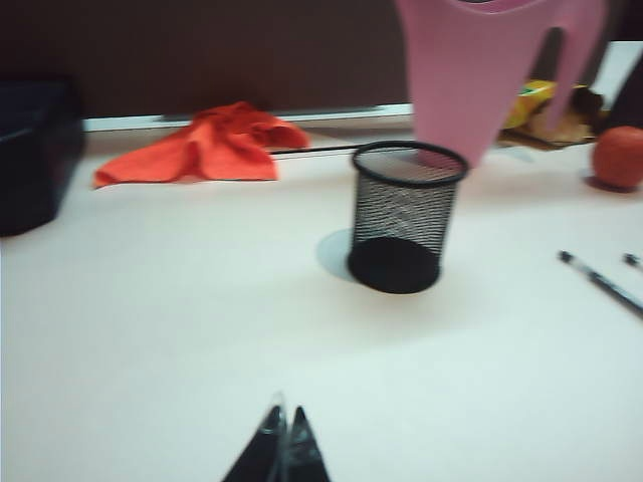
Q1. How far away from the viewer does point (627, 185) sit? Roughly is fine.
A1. Maybe 543 millimetres.

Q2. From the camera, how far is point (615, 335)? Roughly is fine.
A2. It's about 330 millimetres away.

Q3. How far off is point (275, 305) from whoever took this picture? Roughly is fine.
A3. Around 342 millimetres.

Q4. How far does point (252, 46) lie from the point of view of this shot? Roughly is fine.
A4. It's roughly 636 millimetres from the lens.

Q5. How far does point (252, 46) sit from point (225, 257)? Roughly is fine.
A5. That's roughly 375 millimetres.

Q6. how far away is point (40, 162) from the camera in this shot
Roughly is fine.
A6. The depth is 406 millimetres.

